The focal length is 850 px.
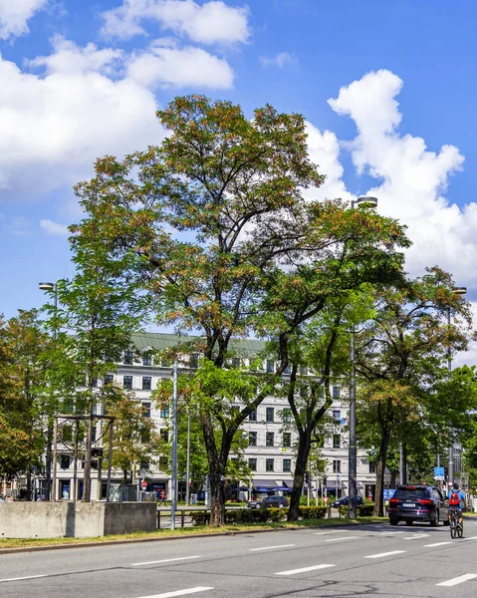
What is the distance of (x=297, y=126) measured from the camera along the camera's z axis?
3088cm

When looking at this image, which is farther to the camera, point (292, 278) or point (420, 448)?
point (420, 448)

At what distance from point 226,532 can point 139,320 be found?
7.34 m

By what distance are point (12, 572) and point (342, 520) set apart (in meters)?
24.2

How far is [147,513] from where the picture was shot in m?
25.8

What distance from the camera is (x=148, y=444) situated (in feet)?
251

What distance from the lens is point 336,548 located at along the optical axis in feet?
65.8

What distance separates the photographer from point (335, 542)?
2256cm

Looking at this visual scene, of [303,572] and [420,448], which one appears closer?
[303,572]

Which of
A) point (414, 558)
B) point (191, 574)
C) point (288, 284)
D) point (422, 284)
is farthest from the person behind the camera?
point (422, 284)

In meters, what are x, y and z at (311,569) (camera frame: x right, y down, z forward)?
(1.23, 4.58, 14.34)

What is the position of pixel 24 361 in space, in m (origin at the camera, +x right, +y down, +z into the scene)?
(-11.74, 3.41, 46.41)

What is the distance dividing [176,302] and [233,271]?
2.16 m

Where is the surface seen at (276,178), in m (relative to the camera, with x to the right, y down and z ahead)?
(1.37, -4.33, 30.55)

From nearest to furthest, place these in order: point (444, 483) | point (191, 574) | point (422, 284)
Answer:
point (191, 574)
point (422, 284)
point (444, 483)

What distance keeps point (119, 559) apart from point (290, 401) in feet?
63.9

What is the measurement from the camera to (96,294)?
2606cm

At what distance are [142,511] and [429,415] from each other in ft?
75.9

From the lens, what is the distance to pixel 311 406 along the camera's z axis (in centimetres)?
3519

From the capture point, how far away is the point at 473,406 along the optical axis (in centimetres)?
4481

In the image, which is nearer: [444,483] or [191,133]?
[191,133]

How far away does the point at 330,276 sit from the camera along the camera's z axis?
3011cm

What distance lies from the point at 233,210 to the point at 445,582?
1953 cm
